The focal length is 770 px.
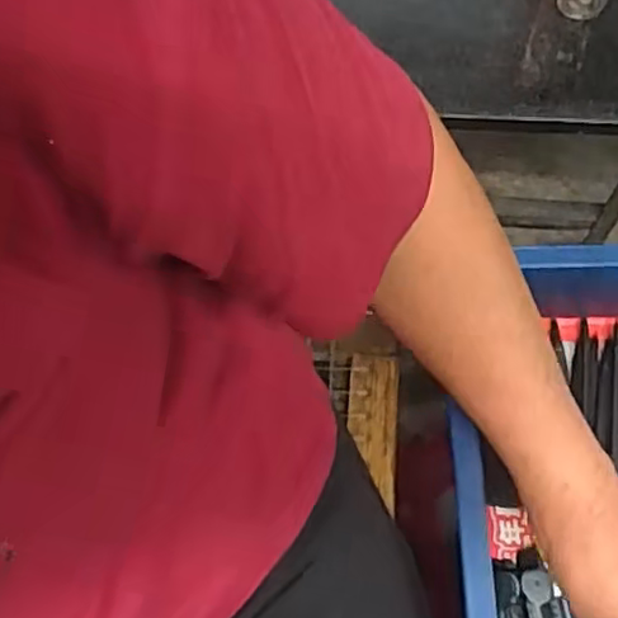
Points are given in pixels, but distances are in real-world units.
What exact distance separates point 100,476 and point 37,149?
0.429 feet

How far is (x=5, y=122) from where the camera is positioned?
15.2 cm

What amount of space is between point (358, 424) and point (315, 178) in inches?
11.36

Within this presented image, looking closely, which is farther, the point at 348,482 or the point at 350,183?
the point at 348,482

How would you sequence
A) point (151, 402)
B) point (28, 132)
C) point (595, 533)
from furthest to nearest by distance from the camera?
point (595, 533) → point (151, 402) → point (28, 132)

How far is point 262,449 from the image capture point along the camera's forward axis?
14.06 inches

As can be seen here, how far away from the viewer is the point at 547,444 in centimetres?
34.4

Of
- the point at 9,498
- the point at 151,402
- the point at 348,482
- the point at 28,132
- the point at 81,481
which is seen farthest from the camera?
the point at 348,482

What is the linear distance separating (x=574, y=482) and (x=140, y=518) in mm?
191

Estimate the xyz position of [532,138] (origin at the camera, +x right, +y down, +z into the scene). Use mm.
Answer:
(308, -235, 1034)

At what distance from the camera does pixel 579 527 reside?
35.6 centimetres

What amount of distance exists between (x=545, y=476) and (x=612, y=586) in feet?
0.192

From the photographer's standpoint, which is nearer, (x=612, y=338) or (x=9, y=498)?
(x=9, y=498)

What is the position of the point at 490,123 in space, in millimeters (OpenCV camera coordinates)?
(126, -129, 522)

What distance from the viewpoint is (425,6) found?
55.4cm

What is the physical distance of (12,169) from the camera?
162mm

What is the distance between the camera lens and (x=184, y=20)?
16.4cm

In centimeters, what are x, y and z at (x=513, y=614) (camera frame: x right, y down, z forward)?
(10.9, 16.2, 41.9)

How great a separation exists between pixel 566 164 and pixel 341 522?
2.601 feet

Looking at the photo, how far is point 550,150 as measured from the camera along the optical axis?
1.047 metres

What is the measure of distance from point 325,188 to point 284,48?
0.047 m

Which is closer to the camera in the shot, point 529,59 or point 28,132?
point 28,132

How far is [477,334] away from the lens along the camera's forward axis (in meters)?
0.325
